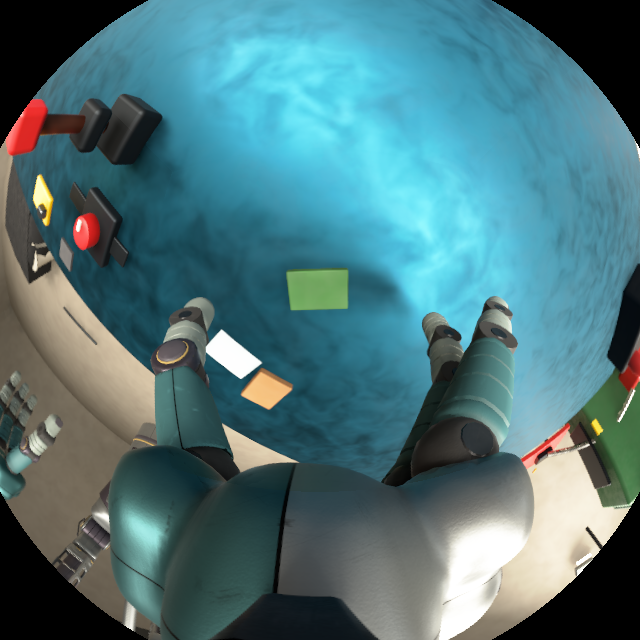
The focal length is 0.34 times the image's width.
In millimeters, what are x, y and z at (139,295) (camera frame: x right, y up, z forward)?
(-291, 39, 267)

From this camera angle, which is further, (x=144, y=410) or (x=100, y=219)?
(x=144, y=410)

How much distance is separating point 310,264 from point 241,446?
271.6 centimetres

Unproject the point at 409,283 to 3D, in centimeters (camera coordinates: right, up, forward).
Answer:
(11.0, 4.5, 25.1)

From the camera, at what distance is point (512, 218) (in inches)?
7.52

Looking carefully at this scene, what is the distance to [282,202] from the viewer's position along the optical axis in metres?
0.208

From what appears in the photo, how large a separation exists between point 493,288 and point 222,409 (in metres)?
0.536

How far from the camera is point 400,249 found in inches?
9.07

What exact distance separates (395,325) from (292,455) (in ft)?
1.474

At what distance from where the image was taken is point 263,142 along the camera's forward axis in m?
0.171

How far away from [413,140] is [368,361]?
0.298m

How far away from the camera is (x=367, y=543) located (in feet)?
0.068

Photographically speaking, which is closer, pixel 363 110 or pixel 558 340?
pixel 363 110

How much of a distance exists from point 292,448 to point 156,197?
0.572m

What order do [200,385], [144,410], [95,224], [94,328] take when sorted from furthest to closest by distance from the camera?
[144,410] → [94,328] → [95,224] → [200,385]

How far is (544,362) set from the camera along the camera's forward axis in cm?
32.8

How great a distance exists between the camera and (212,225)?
8.62 inches

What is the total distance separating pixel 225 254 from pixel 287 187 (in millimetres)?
107

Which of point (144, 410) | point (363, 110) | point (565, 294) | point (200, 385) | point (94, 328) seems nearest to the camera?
point (200, 385)

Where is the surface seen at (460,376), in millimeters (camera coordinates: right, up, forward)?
(59, -24, 76)

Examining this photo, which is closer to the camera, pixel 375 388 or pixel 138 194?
pixel 138 194

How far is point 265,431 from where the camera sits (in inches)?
17.18

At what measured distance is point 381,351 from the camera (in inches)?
12.07
